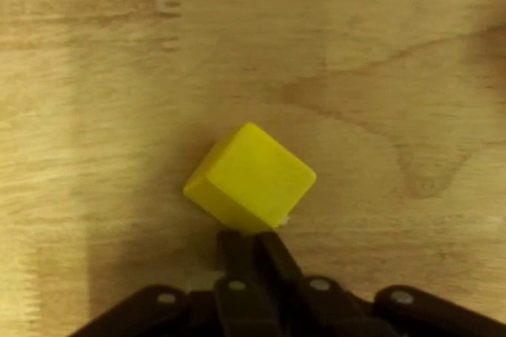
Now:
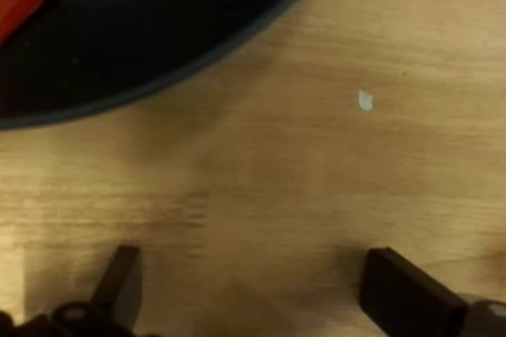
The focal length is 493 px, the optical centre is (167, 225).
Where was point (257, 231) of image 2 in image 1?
[235, 18]
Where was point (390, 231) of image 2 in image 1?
[375, 9]
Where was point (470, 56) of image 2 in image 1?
out of view
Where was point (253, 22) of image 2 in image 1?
moved
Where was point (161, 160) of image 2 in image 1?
out of view
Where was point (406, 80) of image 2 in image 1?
out of view
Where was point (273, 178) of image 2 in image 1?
out of view
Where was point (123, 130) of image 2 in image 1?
out of view
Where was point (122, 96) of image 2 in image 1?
moved
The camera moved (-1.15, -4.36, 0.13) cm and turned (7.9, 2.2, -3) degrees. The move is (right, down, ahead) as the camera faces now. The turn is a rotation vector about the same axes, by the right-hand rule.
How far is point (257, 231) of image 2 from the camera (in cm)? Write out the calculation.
In image 1: (235, 18)
Lens distortion: small
Corrected for the turn = (235, 18) rotated by (-7.9, -2.2, 3) degrees = (222, 98)
Shift in y = 98 - 231 = -133 px
Pixels from centre = 98 - 225 = -127 px
Depth = (focal length * move down - pixels from centre * move ahead) / shift = (493 * (-4.36) - (-127) * 0.13) / (-133) = (-2149.48 - (-16.51)) / (-133) = -2132.97 / (-133) = 16.0 cm
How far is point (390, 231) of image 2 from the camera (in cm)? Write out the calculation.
In image 1: (375, 9)
Lens distortion: small
Corrected for the turn = (375, 9) rotated by (-7.9, -2.2, 3) degrees = (353, 98)
Shift in y = 98 - 231 = -133 px
Pixels from centre = 98 - 225 = -127 px
Depth = (focal length * move down - pixels from centre * move ahead) / shift = (493 * (-4.36) - (-127) * 0.13) / (-133) = (-2149.48 - (-16.51)) / (-133) = -2132.97 / (-133) = 16.0 cm
